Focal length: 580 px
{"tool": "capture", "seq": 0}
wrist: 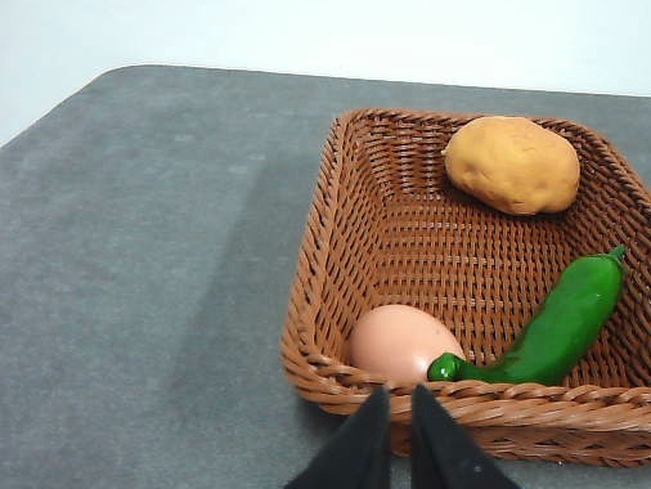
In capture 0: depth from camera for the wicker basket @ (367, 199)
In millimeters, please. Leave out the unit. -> 391
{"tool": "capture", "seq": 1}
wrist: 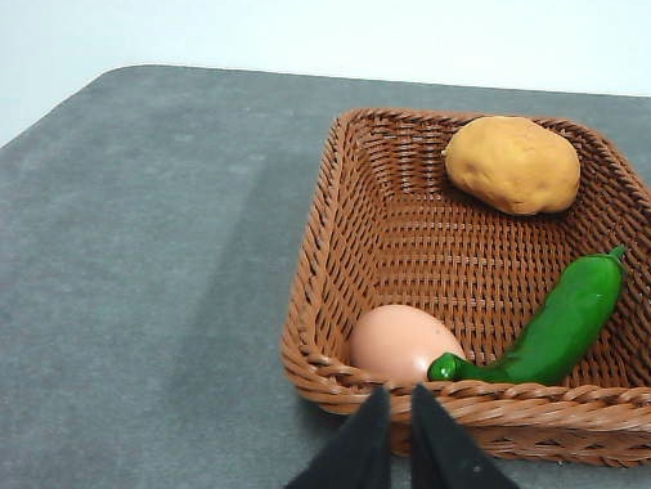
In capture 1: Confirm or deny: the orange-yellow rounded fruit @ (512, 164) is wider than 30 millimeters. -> Yes.
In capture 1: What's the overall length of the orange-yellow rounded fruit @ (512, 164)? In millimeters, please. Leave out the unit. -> 91
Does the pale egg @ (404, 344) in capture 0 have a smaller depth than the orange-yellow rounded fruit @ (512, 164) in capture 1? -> Yes.
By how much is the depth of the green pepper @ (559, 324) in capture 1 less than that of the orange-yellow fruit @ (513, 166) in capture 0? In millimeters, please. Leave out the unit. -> 104
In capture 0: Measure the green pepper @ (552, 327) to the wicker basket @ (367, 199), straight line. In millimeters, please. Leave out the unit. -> 167
